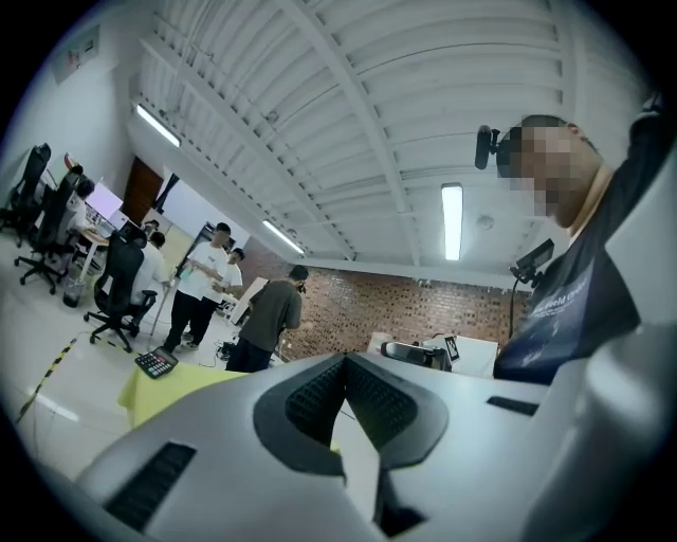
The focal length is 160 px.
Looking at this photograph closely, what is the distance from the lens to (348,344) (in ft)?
8.774

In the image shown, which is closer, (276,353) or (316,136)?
(316,136)

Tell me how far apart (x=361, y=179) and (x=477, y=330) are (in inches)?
101.44

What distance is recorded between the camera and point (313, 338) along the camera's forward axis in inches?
121.87

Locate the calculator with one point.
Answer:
(157, 363)

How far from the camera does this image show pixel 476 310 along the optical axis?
1.892 meters

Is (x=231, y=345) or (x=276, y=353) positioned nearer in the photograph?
(x=231, y=345)

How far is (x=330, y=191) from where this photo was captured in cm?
217.9

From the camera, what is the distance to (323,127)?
1329 mm

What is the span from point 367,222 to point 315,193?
3.129 feet

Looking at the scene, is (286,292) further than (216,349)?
No

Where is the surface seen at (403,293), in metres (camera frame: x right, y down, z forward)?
(1.070, 0.372, 2.626)

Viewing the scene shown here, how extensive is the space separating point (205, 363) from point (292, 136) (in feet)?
9.809

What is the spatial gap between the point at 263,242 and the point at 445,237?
402.3 cm

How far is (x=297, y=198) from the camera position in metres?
2.272

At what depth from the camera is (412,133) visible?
3.664 ft

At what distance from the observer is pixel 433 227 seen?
206.2 centimetres

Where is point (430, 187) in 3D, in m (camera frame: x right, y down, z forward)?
(1.005, -0.952, 1.554)
